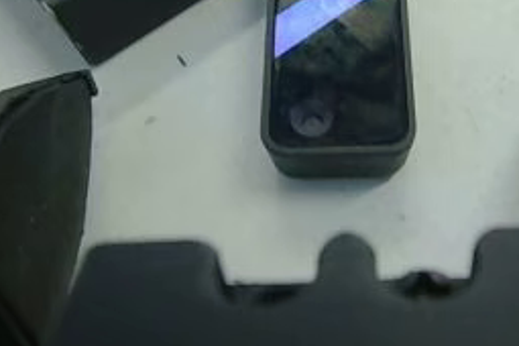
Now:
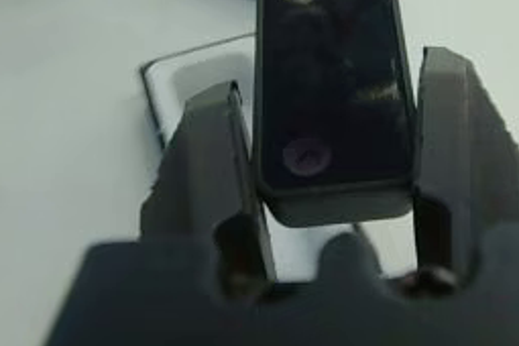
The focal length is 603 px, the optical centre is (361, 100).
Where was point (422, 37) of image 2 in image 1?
out of view
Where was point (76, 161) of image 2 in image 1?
out of view
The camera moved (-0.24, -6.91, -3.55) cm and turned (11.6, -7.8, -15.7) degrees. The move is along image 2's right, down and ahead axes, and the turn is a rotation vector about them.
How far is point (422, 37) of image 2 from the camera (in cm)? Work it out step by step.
In image 1: out of view, so can't triangulate
Estimated depth ≈ 25.6 cm
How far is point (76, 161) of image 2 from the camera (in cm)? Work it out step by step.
In image 1: out of view, so can't triangulate
Estimated depth ≈ 20.9 cm
